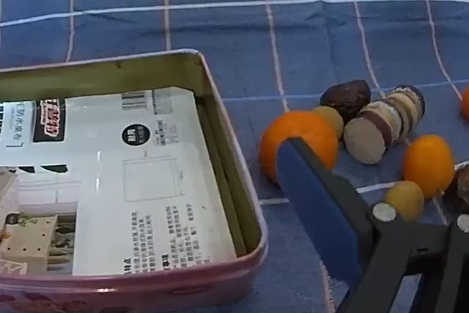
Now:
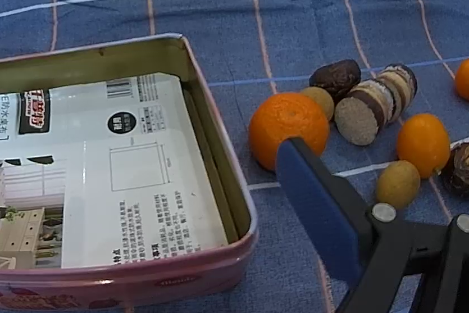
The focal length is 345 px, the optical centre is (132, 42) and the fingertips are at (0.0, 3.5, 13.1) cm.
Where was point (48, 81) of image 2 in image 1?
[64, 91]
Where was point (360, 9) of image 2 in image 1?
[372, 29]
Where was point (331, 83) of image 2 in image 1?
[341, 102]
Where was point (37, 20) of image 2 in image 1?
[54, 29]
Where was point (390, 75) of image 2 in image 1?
[399, 96]
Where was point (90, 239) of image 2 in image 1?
[101, 247]
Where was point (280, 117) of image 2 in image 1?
[291, 134]
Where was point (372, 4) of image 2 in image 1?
[384, 24]
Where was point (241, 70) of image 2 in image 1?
[255, 87]
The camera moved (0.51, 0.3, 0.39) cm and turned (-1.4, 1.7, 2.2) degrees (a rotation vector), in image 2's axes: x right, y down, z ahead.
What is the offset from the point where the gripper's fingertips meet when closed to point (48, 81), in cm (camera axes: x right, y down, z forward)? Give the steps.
Same point in image 1: (64, 91)
Lens distortion: small
Without the rotation = (64, 91) rotated by (1.4, -1.7, -2.2) degrees = (55, 85)
Disparity in x = 55 - 48 = 7 px, too small to triangulate
Estimated depth ~ 23.9 cm
Right of the camera ~ -6.0 cm
Down from the camera ~ 2.8 cm
From the fingertips = (right, down, depth) - fingertips = (-6.0, 2.8, 23.9) - (0.0, 3.5, 13.1) = (-6.0, -0.7, 10.8) cm
Would closing now pinch that exact spot? no
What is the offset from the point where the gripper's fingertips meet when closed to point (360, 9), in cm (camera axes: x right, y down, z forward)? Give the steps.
Same point in image 1: (372, 29)
Lens distortion: too large to triangulate
Estimated depth ~ 25.8 cm
Right of the camera ~ 20.4 cm
Down from the camera ~ -2.9 cm
From the fingertips = (right, down, depth) - fingertips = (20.4, -2.9, 25.8) - (0.0, 3.5, 13.1) = (20.4, -6.4, 12.7) cm
Would closing now pinch that exact spot? no
